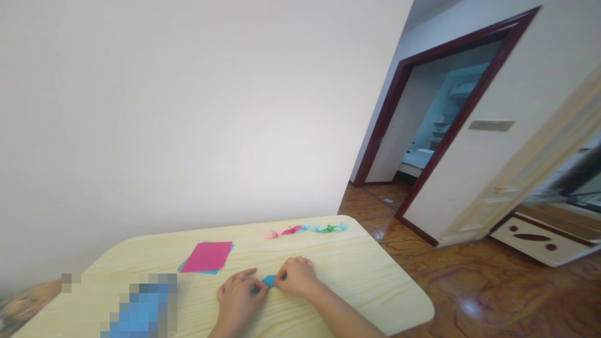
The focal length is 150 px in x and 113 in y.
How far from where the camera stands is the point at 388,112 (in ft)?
6.330

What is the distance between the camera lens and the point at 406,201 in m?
1.585

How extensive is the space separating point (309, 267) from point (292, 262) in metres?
0.044

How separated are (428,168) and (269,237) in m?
1.605

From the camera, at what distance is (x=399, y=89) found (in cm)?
183.5

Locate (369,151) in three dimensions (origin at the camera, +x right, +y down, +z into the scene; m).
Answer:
(1.000, -0.328, 2.195)

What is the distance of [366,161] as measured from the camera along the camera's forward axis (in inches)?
89.16

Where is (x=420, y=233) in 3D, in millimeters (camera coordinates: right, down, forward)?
(1115, 802, 1392)

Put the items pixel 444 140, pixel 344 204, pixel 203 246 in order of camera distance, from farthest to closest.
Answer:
pixel 344 204
pixel 444 140
pixel 203 246

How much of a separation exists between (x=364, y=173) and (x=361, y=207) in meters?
0.810

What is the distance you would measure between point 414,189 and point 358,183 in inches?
38.20

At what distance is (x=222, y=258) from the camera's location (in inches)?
16.55

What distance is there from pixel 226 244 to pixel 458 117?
1.899 metres

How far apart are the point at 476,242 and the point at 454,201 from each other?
59.2cm

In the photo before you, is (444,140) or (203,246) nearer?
(203,246)

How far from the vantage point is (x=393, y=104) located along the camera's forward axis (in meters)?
1.933

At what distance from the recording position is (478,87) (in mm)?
1095

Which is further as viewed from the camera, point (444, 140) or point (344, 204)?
point (344, 204)

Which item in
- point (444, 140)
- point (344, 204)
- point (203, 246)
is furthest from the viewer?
point (344, 204)

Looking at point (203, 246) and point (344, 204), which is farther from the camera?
point (344, 204)

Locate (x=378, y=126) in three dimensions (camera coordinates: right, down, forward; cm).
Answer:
(104.2, -73.8, 201.8)

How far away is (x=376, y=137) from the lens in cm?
207.1

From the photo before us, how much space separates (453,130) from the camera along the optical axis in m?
1.262
